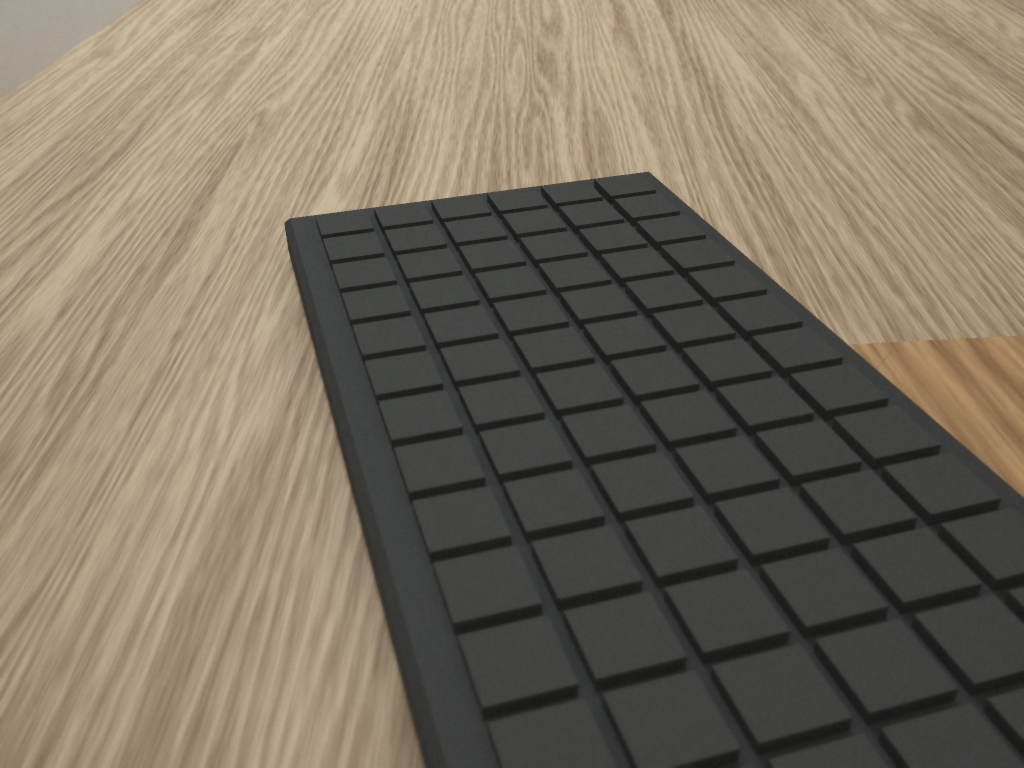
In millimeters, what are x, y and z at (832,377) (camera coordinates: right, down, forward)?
(75, -2, 241)

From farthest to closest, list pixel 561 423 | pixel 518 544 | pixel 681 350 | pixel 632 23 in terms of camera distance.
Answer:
pixel 632 23, pixel 681 350, pixel 561 423, pixel 518 544

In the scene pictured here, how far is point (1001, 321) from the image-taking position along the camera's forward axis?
29.6 centimetres

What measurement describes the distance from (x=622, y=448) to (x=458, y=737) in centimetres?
7.8

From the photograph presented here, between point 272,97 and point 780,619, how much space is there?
40.1cm

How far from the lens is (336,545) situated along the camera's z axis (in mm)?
220

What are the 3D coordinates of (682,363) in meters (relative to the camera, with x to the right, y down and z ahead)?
(0.041, -0.005, 0.248)

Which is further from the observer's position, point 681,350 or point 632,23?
point 632,23

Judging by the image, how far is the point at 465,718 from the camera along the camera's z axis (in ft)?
0.536

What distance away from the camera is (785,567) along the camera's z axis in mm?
187

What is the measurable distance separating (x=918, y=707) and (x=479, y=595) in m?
0.074

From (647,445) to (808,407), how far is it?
0.131ft

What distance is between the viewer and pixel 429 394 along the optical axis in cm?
23.8

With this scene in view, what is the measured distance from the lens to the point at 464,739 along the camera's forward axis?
160 mm

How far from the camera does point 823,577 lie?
184 millimetres

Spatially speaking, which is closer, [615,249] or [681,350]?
[681,350]

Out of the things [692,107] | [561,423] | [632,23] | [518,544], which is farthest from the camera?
[632,23]

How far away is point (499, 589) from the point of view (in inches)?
7.22

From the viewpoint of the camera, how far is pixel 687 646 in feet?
0.575

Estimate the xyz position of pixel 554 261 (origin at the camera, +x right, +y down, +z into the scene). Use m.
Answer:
(0.012, -0.036, 0.300)

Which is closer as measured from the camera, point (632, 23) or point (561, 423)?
point (561, 423)

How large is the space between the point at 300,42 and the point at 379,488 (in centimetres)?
43.9

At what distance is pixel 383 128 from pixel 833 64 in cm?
23.7
